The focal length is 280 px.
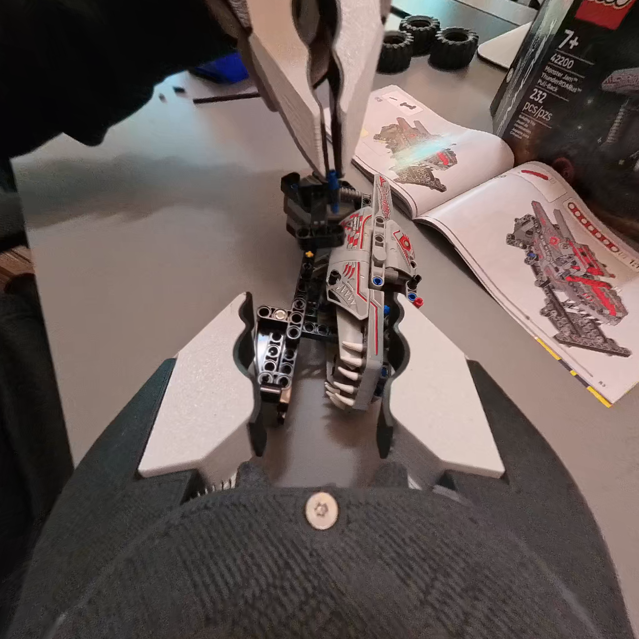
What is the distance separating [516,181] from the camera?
24.2 cm

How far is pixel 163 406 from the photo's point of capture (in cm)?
7.4

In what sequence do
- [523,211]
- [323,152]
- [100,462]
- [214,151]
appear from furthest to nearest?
[214,151] → [523,211] → [323,152] → [100,462]

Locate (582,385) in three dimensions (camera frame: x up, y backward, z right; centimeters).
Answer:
(-4.4, -18.0, 17.4)

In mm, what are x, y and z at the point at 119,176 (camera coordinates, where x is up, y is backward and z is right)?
(151, -296, -212)

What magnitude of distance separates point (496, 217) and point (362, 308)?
17.3cm

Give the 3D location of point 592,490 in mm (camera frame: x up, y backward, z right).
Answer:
(-97, -155, 155)

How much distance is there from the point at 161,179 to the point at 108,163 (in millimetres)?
73

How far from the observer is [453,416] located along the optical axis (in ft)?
0.232

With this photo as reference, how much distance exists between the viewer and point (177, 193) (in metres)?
0.280

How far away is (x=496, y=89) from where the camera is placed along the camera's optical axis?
0.337 m

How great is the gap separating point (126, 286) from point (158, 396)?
7.88 inches

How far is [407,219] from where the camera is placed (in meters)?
0.252

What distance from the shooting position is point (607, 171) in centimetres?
21.8

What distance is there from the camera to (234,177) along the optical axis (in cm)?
28.7

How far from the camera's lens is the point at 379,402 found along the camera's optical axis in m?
0.182

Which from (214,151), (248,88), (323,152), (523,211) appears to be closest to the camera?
(323,152)

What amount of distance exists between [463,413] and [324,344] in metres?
0.134

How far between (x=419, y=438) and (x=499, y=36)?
586mm

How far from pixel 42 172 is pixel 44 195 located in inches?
1.65

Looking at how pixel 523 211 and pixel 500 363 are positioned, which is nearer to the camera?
pixel 500 363

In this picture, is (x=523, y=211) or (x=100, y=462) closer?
(x=100, y=462)

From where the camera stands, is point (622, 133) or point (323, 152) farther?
point (622, 133)
